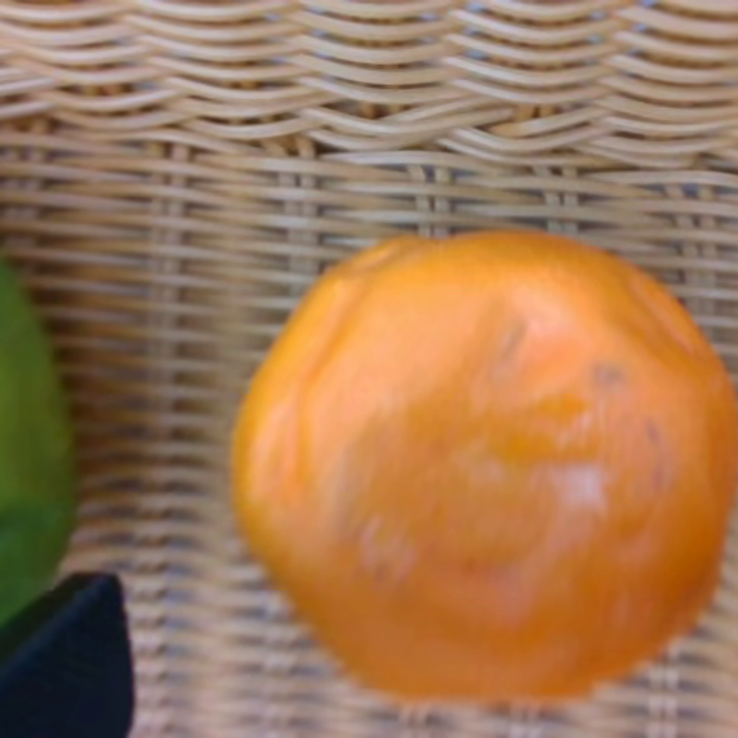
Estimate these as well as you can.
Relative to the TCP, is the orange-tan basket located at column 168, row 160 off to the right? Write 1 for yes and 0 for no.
0

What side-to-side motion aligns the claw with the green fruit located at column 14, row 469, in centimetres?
It's 6 cm to the left.

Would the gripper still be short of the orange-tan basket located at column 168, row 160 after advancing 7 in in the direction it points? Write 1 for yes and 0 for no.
0

